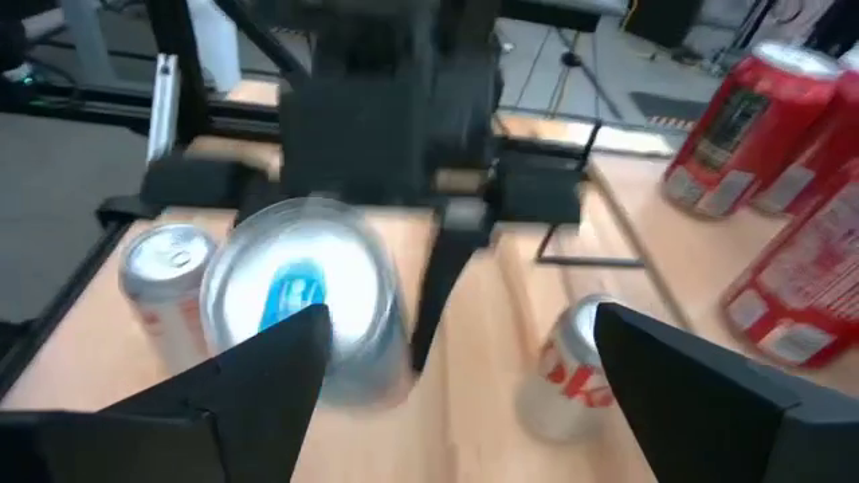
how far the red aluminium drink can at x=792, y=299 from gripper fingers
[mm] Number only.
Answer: 225
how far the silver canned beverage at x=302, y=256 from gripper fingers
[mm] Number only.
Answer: 49
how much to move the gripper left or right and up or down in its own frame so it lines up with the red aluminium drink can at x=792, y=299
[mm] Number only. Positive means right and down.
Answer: (187, 55)
